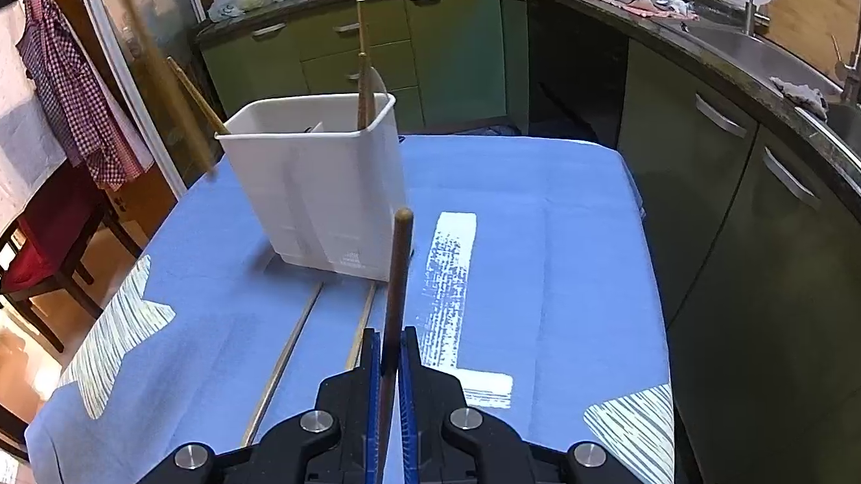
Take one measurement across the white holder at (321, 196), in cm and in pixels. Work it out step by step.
Actual size ≈ 16.6 cm
Edge pixels: (302, 96), (338, 274)
Apparent size = √((338 − 302)² + (274 − 96)²) = 182 px
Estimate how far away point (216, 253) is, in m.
0.45
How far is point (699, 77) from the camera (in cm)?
49.9
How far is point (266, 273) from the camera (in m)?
0.41
